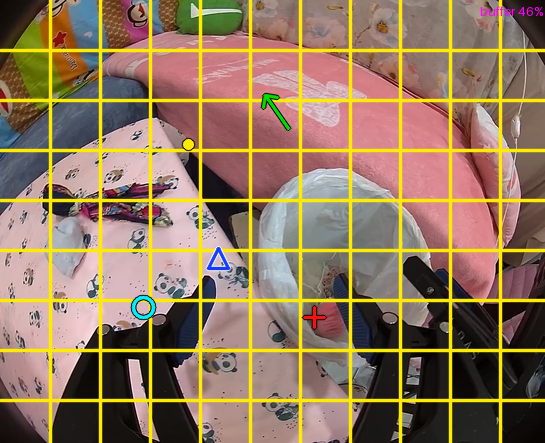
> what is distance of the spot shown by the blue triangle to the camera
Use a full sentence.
From the viewpoint of this photo, the spot shown by the blue triangle is 8.6 inches away.
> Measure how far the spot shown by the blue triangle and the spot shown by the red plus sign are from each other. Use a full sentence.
Measured in 3D, the distance from the spot shown by the blue triangle to the spot shown by the red plus sign is 8.5 inches.
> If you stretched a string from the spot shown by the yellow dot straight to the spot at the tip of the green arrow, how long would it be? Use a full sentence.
Between the spot shown by the yellow dot and the spot at the tip of the green arrow, the distance is 10.6 inches.
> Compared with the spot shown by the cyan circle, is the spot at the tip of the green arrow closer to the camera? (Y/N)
N
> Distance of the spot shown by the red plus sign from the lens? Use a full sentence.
The camera sees the spot shown by the red plus sign at a depth of 13.2 inches.
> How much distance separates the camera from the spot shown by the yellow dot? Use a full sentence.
Looking through the camera, the spot shown by the yellow dot is about 19.8 inches away.
